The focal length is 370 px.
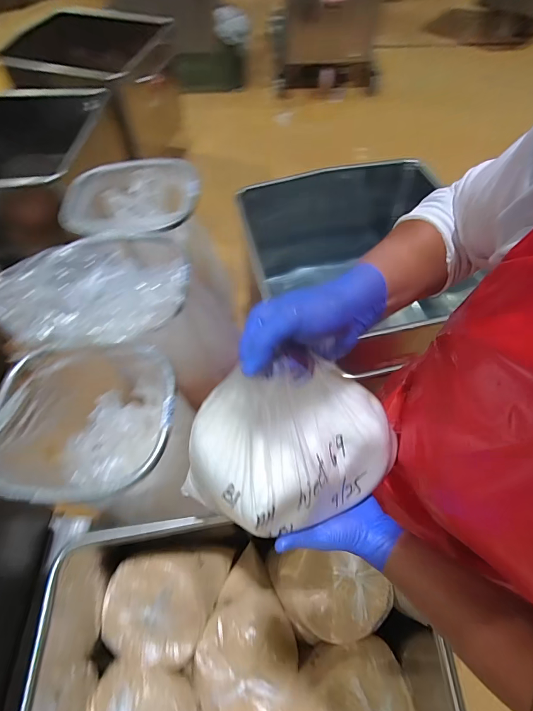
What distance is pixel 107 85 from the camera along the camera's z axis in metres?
1.548

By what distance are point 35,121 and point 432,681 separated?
2239mm

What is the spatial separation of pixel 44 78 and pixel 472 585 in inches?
83.37

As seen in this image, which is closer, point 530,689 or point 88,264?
point 530,689

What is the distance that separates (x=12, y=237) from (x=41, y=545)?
3.591 feet

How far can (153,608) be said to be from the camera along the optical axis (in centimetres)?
78.8

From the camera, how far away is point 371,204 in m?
1.365

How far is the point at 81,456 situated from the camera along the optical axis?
81.3cm

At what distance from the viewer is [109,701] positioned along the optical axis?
2.430 feet

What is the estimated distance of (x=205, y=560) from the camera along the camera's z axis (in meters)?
0.871

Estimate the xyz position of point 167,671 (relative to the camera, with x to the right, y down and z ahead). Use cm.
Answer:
(-20.9, 67.0, 77.8)

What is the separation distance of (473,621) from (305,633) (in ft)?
2.049

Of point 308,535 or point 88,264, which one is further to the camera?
point 88,264

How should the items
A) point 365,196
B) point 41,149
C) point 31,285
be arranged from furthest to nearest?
point 41,149
point 365,196
point 31,285

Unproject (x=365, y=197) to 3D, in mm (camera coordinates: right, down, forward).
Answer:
(359, -574, 1333)

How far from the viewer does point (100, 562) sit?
0.820m

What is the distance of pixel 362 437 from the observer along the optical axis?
39.8cm

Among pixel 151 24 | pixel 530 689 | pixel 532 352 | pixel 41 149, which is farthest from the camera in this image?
pixel 151 24

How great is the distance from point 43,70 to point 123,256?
1.329 metres

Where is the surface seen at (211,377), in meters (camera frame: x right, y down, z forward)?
(-0.173, 0.068, 1.149)

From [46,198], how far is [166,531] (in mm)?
1443

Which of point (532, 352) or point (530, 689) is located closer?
point (532, 352)

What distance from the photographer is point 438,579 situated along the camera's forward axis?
0.390 meters
